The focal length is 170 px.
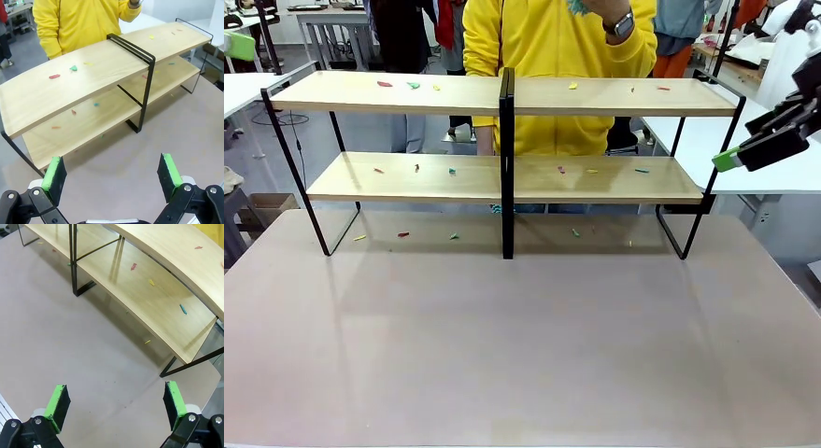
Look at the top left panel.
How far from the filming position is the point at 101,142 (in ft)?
2.231

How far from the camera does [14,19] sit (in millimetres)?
2942

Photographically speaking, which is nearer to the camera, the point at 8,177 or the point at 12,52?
the point at 8,177

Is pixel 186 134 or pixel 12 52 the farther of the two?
pixel 12 52

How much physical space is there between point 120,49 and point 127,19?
1.235 feet

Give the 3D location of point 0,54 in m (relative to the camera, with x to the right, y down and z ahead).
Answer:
(-1.686, -0.886, 2.080)

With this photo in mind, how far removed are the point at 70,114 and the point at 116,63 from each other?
24.2 cm

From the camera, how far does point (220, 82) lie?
197.7 cm

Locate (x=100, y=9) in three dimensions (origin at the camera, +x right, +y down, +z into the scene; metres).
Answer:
(-0.049, -0.456, 0.654)

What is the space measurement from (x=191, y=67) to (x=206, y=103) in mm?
221

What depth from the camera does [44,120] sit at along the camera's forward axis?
0.347 meters

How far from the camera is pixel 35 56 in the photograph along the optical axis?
242.7 centimetres

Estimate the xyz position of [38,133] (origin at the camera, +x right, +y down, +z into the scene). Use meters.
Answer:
(-0.243, 0.072, 0.524)

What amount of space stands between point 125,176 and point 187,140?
0.314 m

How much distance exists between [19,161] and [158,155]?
1.897 ft

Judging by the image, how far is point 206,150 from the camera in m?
0.644

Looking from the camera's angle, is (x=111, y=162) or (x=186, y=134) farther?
(x=186, y=134)

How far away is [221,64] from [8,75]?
331.4cm

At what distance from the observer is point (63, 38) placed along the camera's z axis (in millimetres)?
675

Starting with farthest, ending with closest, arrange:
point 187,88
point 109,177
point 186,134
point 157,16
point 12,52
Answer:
point 12,52
point 157,16
point 187,88
point 186,134
point 109,177

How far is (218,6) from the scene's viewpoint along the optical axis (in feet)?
3.969

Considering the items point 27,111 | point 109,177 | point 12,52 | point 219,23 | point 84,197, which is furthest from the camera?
point 12,52

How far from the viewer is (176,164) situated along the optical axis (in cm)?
61.0
